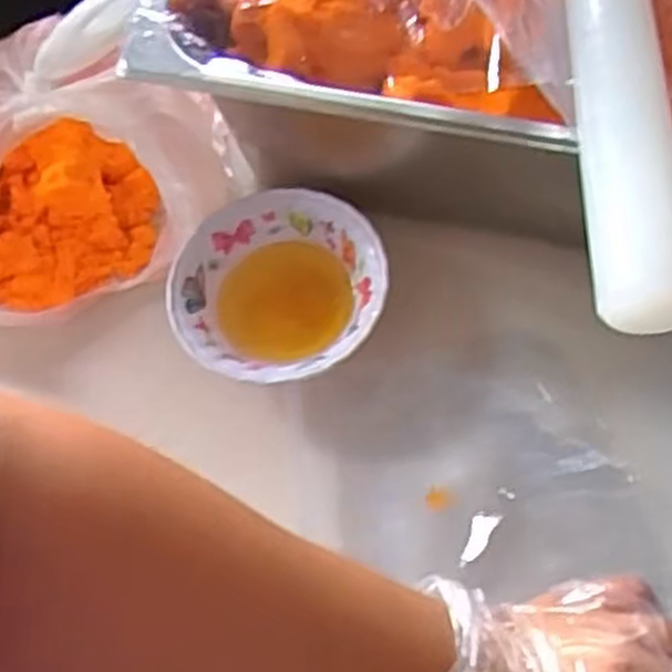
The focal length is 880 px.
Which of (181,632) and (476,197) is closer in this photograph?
(181,632)

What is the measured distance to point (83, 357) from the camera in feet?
1.756

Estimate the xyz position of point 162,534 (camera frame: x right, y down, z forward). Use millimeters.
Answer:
(-58, 66, 313)

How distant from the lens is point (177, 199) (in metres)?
0.510

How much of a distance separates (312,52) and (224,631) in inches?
11.30

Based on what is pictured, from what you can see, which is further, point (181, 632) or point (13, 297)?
point (13, 297)

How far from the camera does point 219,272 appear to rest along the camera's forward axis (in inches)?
21.05

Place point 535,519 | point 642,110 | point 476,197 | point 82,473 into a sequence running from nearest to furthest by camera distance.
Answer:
point 82,473 → point 642,110 → point 535,519 → point 476,197

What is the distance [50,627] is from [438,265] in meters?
0.317

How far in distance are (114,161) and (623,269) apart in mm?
333

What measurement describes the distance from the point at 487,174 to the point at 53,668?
0.329 metres

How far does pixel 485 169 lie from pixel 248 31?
154mm

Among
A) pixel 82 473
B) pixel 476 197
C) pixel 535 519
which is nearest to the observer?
pixel 82 473

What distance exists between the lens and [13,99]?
53.7cm

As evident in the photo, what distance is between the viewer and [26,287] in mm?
552

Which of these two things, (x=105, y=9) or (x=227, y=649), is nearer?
(x=227, y=649)

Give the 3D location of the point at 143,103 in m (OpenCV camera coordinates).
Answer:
(-0.112, -0.135, 0.512)

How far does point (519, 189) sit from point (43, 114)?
11.00 inches

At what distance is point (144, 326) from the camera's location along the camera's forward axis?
0.545 m

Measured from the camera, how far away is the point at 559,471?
0.449m

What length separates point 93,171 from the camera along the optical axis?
53.4 centimetres

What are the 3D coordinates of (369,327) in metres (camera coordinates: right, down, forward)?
(0.019, -0.005, 0.486)

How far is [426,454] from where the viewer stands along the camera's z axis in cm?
48.4
